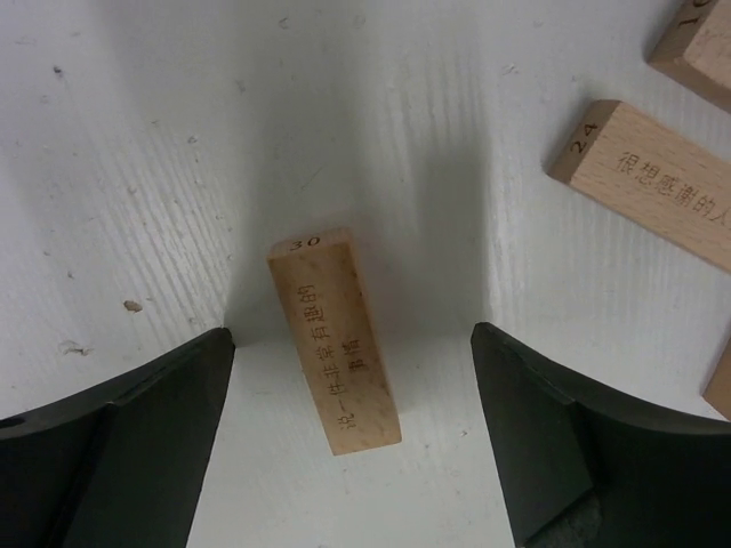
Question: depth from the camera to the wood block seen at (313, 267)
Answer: Around 12.8 cm.

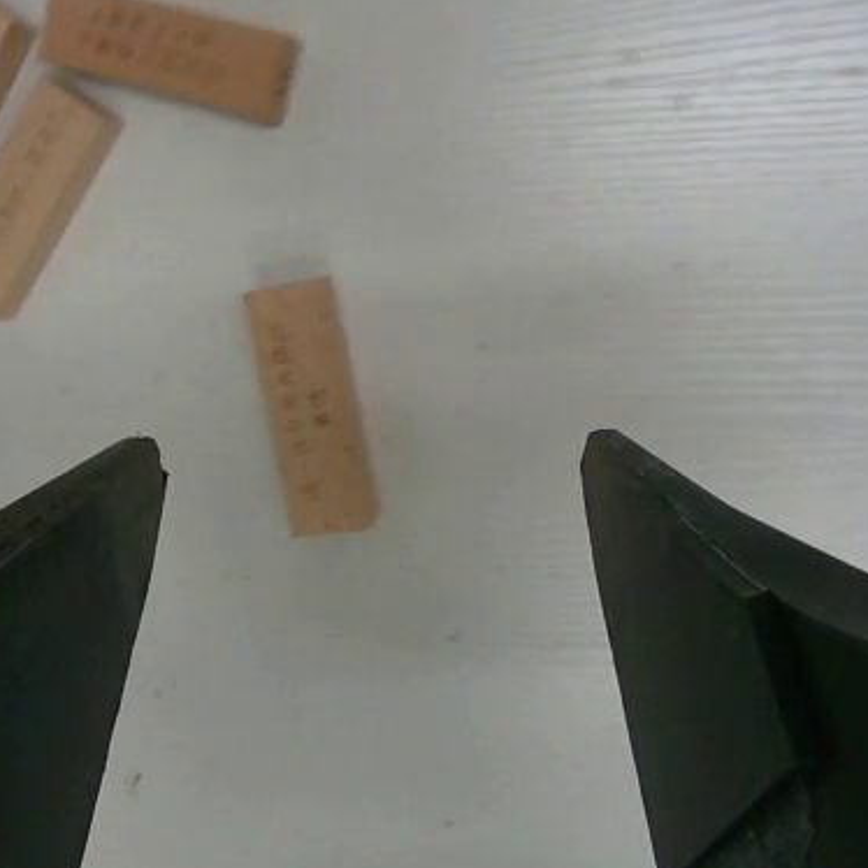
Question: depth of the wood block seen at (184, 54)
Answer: Around 26.0 cm.

